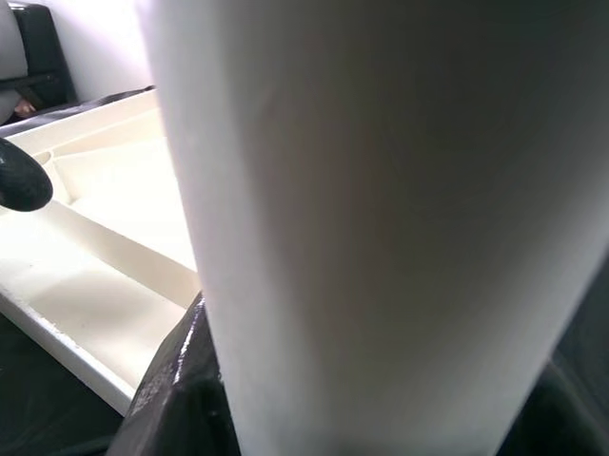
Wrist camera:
Which of the spot at column 70, row 161 and the spot at column 494, row 316 is at the greater distance from the camera?
Answer: The spot at column 70, row 161
What distance separates the spot at column 494, row 316 from the spot at column 303, row 98? Roughly is fine. Don't use digits.
Answer: Four centimetres
Find the distance between the spot at column 386, row 243 and the camera. Roughly is fine. Don't use digits.
Answer: Five centimetres
Need depth of the spot at column 362, row 327 from the camera. Roughly is fine. Don't use digits.
Answer: Five centimetres
What's the camera's distance to the spot at column 303, row 98? Roughly is fine. Don't use digits.
Answer: Four centimetres
